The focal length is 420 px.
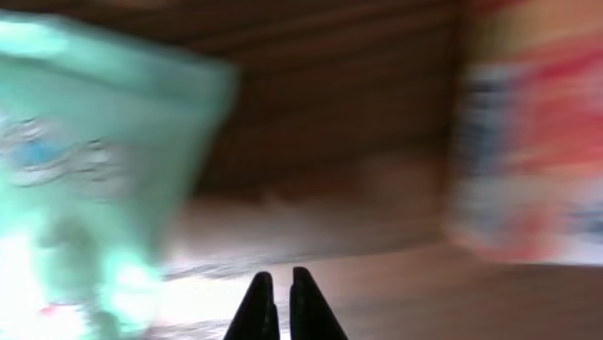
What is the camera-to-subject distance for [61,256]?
112 mm

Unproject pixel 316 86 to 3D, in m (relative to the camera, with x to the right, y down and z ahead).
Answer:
(0.004, -0.023, 0.115)

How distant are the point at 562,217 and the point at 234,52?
0.293 feet

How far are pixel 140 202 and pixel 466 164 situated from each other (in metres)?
0.093

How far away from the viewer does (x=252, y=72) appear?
112 millimetres

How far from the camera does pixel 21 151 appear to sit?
0.105 metres

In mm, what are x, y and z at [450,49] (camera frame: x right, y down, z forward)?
(41, -33, 117)

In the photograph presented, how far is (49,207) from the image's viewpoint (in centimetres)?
10.9

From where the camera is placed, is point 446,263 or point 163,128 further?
point 446,263

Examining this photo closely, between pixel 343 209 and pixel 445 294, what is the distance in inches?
1.68

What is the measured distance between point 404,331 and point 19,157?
0.123 meters

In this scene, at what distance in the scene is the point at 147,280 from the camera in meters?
0.118

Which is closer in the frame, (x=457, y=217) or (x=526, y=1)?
(x=526, y=1)

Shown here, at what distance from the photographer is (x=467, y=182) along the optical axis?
120 mm

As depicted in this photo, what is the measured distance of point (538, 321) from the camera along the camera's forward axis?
0.453 ft

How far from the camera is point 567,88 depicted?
94 millimetres

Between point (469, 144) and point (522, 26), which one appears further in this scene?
point (469, 144)
